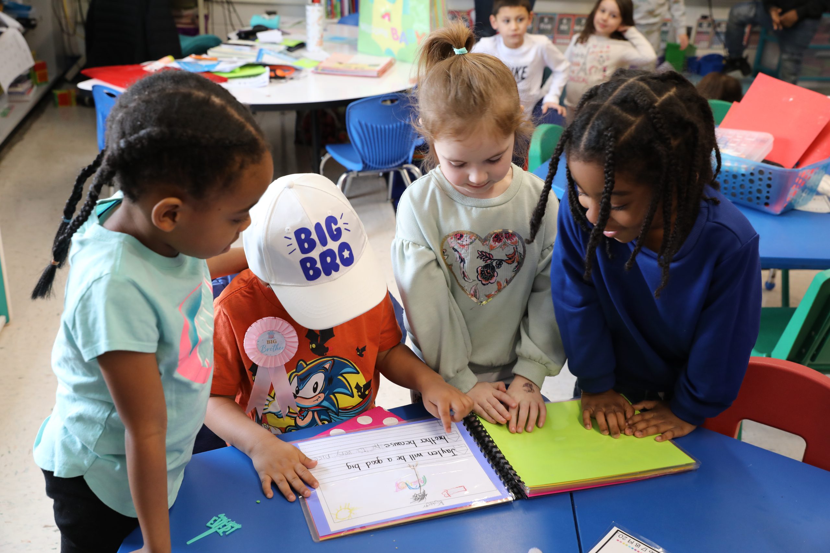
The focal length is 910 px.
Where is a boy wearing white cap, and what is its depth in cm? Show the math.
Position in the image: (307, 333)
Opposite edges: (292, 500), (314, 174)
Size in the image = sqrt((314 - 292)**2 + (500 - 174)**2) = 327 px
Actual size ~ 44.2 cm
Distance = focal length * actual size / size in the image = 910 * 44.2 / 327 = 123.0 cm
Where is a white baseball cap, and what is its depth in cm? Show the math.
Position in the image: (314, 251)
Opposite edges: (272, 183), (353, 317)
Size in the image = sqrt((353 - 272)**2 + (317 - 183)**2) = 157 px
Actual size ~ 20.4 cm
Distance = focal length * actual size / size in the image = 910 * 20.4 / 157 = 118.2 cm
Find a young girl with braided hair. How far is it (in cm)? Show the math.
Position in the image: (478, 237)
Opposite edges: (451, 25), (501, 423)
Size in the image = sqrt((501 - 451)**2 + (423 - 25)**2) = 401 px
Actual size ~ 59.0 cm
Distance = focal length * actual size / size in the image = 910 * 59.0 / 401 = 133.9 cm
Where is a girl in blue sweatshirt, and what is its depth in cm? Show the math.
Position in the image: (650, 261)
Opposite edges: (633, 72), (667, 438)
Size in the image = sqrt((667 - 633)**2 + (438 - 72)**2) = 368 px
Actual size ~ 46.4 cm
Distance = focal length * actual size / size in the image = 910 * 46.4 / 368 = 114.7 cm
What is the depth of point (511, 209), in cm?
133.3
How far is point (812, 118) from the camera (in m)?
1.766
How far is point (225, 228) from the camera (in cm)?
94.9
